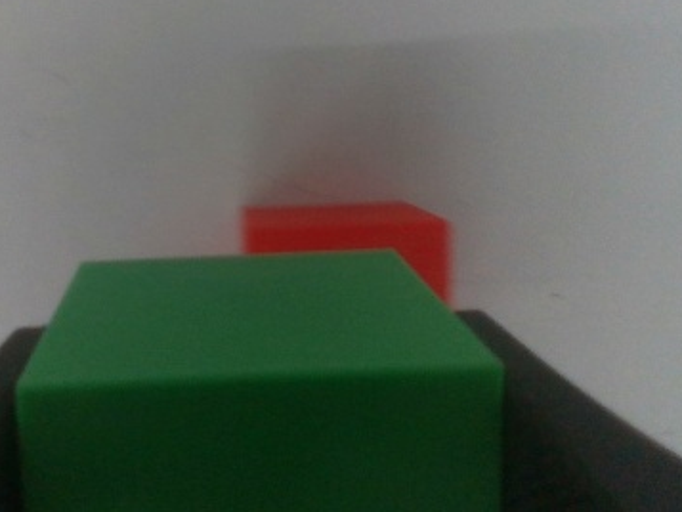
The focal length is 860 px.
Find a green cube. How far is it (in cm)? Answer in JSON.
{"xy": [274, 381], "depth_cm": 9.5}
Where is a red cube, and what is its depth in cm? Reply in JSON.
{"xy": [396, 226], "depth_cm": 23.3}
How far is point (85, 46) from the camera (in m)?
0.247
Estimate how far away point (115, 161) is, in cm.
24.9
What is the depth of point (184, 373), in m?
0.096
